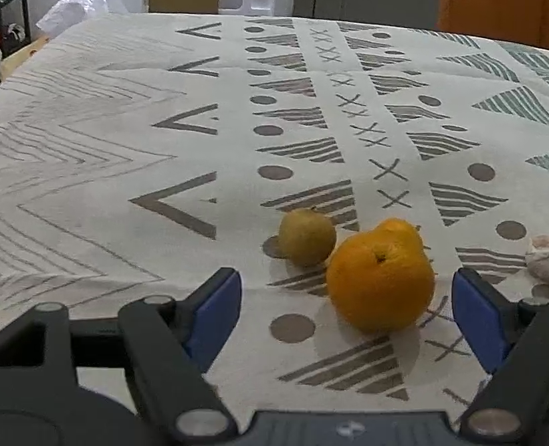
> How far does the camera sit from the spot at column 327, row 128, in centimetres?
31.0 cm
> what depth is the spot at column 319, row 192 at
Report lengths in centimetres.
25.6 cm
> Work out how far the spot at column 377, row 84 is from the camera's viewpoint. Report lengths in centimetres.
36.4 cm
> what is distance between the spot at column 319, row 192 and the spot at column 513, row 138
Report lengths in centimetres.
16.1 cm
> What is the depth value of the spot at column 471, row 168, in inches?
11.1 in
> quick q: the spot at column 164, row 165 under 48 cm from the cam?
yes
